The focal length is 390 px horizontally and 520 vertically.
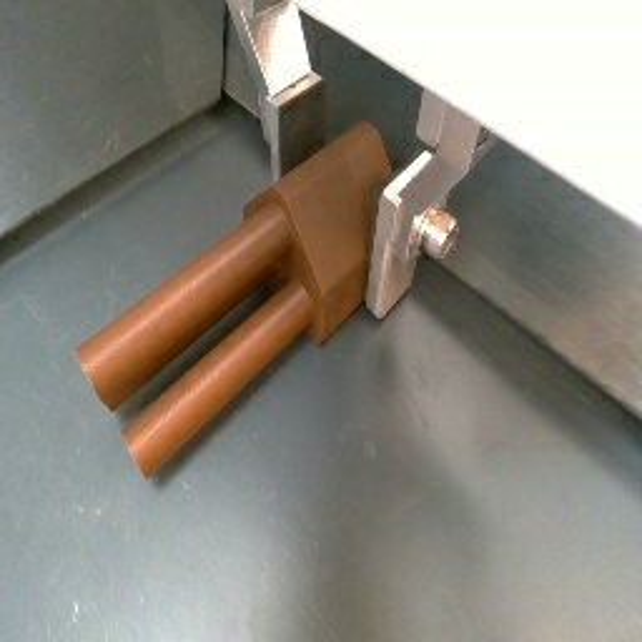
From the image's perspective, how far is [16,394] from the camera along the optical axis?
120 mm

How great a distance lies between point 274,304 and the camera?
5.03 inches

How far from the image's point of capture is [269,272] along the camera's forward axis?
4.98 inches

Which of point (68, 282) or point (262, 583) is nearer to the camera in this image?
point (262, 583)

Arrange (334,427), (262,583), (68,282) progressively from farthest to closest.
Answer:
(68,282) → (334,427) → (262,583)

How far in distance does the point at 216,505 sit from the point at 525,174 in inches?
4.85

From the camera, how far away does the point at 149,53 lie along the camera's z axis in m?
0.166

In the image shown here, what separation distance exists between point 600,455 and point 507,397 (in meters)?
0.029

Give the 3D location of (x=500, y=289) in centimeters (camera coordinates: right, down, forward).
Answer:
(6.2, -0.8, 13.0)

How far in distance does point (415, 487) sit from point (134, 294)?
10.7cm

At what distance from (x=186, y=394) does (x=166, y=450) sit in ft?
0.041

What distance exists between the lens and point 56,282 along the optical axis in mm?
141

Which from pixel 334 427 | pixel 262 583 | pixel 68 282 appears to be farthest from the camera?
pixel 68 282

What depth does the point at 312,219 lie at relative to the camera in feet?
0.404

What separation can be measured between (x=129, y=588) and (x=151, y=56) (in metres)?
0.154

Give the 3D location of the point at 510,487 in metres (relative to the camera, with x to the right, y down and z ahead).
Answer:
(0.057, 0.036, 0.113)

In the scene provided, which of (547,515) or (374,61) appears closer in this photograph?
(547,515)

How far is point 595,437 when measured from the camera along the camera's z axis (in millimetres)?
122

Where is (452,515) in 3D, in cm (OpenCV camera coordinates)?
(3.9, 4.0, 10.9)

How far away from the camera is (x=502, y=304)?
13.0 centimetres

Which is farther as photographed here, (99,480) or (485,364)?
(485,364)

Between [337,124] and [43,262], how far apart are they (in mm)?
120

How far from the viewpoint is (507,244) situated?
130 millimetres
